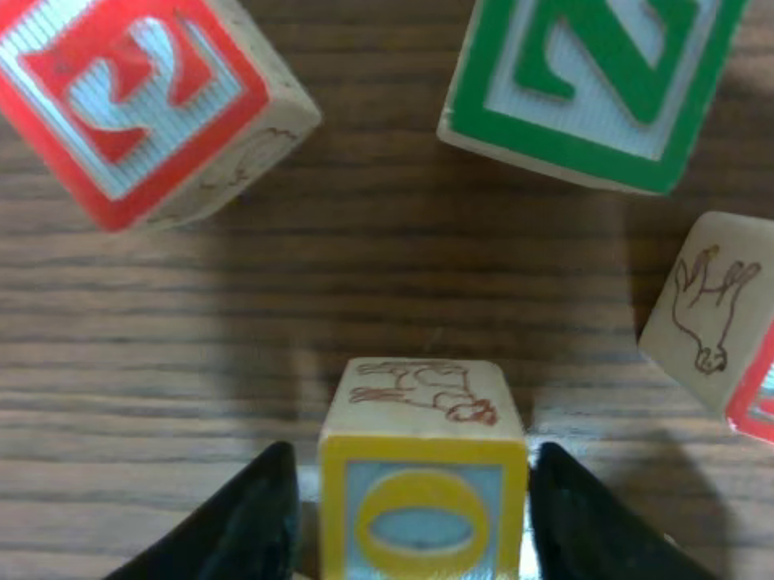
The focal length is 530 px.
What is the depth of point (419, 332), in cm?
10.1
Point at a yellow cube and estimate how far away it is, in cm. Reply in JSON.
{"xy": [422, 440], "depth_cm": 7.4}
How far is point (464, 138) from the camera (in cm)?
6.8
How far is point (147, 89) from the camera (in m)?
0.064
